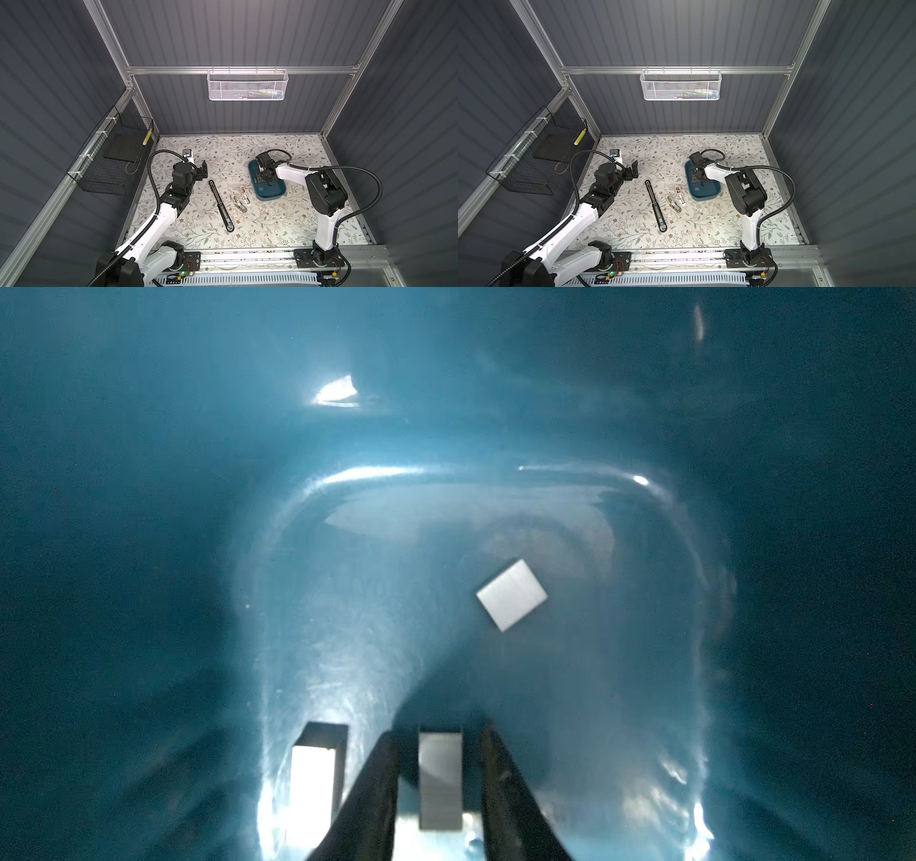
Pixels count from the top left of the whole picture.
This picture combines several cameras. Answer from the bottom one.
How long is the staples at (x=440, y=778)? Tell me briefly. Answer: I'd put the staples at (x=440, y=778) at 2.8 centimetres.
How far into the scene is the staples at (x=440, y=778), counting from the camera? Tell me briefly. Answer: That's 9.3 centimetres.
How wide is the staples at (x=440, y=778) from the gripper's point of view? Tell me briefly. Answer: Somewhere near 1.3 centimetres.
